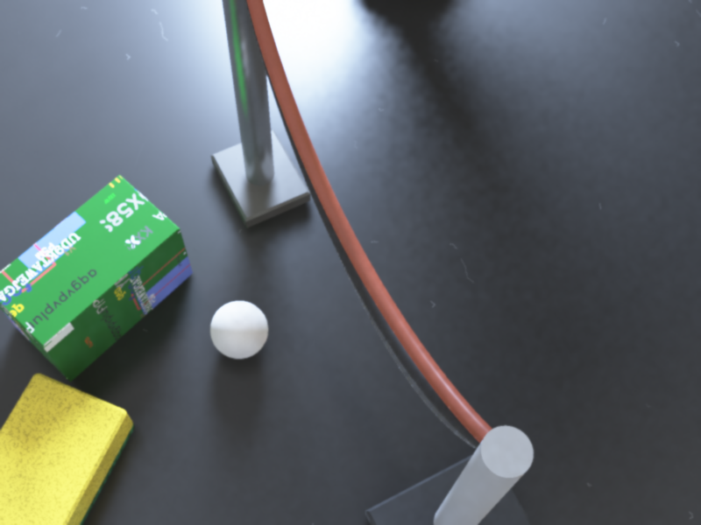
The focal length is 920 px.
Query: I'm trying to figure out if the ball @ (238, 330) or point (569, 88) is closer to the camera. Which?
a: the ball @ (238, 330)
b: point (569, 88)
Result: a
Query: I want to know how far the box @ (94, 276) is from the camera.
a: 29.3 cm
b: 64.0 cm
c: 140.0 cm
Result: b
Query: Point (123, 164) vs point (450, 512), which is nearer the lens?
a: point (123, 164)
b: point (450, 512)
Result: b
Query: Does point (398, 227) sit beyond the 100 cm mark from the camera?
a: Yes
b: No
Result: b
